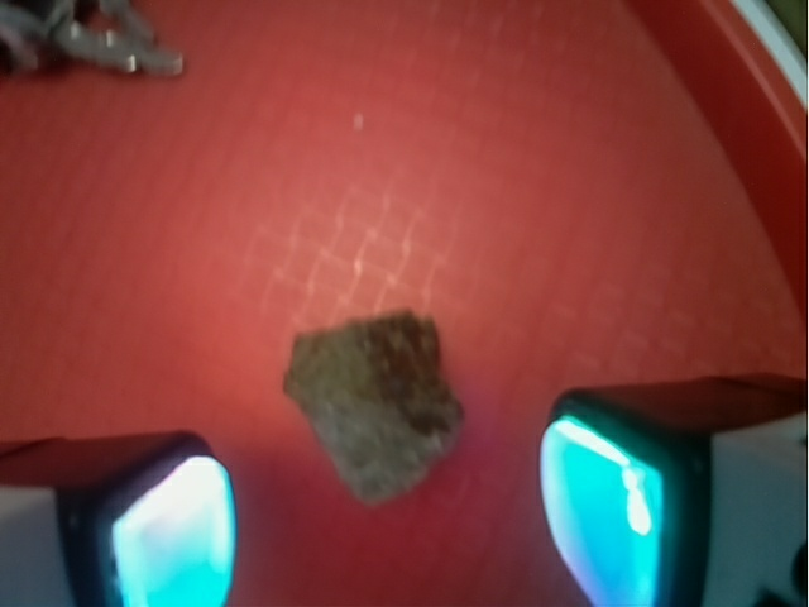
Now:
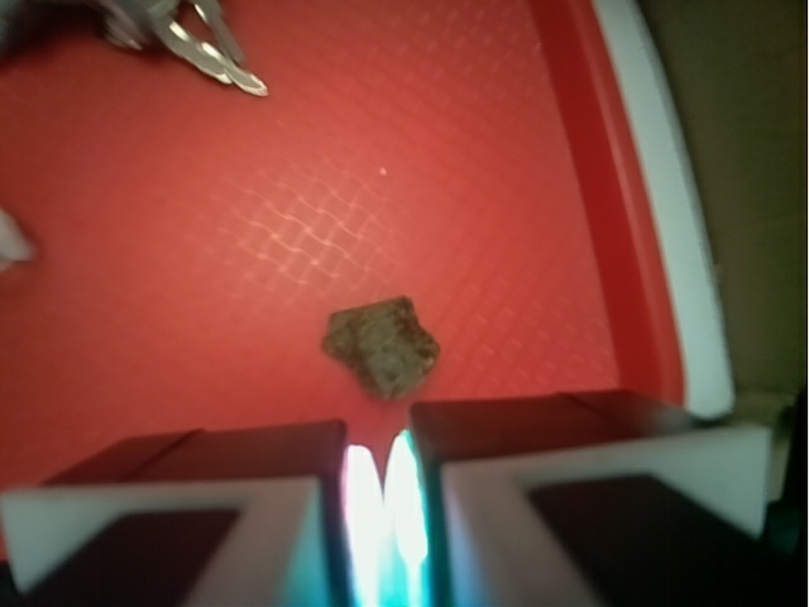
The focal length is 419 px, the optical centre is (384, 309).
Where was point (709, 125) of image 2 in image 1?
out of view
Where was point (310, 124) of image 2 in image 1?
[246, 88]
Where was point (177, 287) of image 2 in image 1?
[105, 347]
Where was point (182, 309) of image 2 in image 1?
[114, 376]
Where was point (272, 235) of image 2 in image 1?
[215, 249]
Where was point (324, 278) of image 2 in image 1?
[296, 295]
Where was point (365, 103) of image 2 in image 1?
[317, 39]
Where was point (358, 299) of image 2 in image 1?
[352, 315]
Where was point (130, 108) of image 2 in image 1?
[38, 136]
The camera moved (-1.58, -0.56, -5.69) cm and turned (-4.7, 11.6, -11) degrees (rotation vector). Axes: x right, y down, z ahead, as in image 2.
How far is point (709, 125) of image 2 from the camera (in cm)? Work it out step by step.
In image 1: out of view, so can't triangulate
Depth ≈ 15.6 cm
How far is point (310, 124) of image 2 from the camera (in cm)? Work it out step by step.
In image 1: (246, 88)
Lens distortion: small
With the camera's turn undone = (246, 88) rotated by (4.7, -11.6, 11) degrees = (191, -14)
Disparity in y = -14 - 124 = -138 px
Pixels from centre = -14 - 309 = -323 px
Depth = (focal length · move down - pixels from centre · move ahead) / disparity = (419 · (-0.56) - (-323) · (-5.69)) / (-138) = (-234.64 - 1837.87) / (-138) = -2072.51 / (-138) = 15.0 cm
